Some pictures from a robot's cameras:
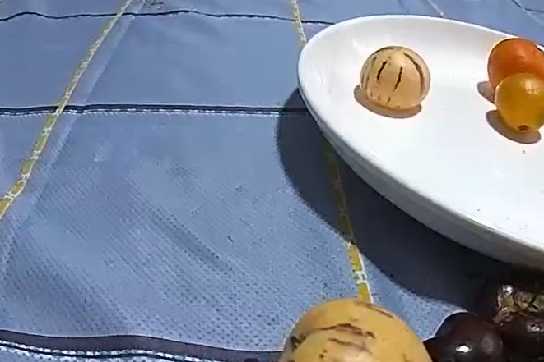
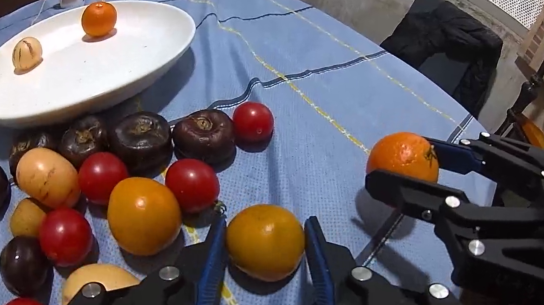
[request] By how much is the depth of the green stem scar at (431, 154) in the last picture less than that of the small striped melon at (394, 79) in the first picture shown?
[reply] 14.4 centimeters
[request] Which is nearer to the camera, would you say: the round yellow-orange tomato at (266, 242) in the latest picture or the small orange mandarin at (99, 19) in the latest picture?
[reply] The round yellow-orange tomato
